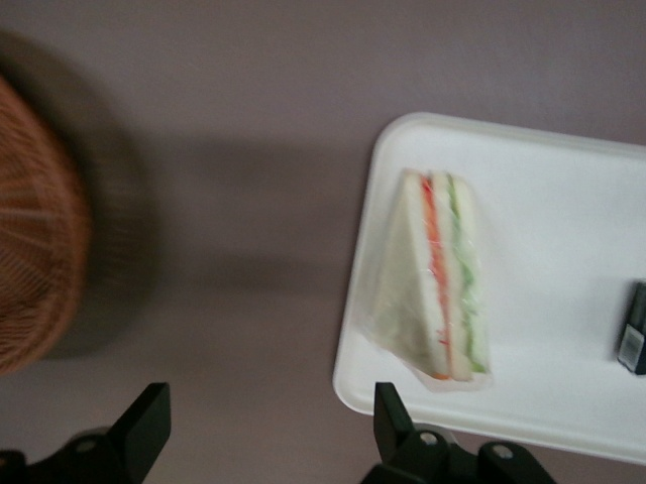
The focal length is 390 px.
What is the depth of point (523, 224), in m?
0.307
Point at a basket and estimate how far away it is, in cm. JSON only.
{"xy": [43, 257], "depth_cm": 34.1}
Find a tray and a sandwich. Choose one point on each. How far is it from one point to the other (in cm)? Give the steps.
Tray: pixel (561, 199), depth ≈ 29.9 cm
Sandwich: pixel (427, 320), depth ≈ 30.3 cm
Difference across the image ≈ 13.9 cm
Depth difference = 30.3 - 29.9 = 0.4 cm
Straight-line distance = sqrt(difference across the image^2 + depth difference^2) = sqrt(13.9^2 + 0.4^2) = 13.9 cm
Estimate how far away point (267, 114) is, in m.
0.301
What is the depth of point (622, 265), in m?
0.310
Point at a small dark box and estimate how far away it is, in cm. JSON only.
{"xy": [631, 357], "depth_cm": 31.4}
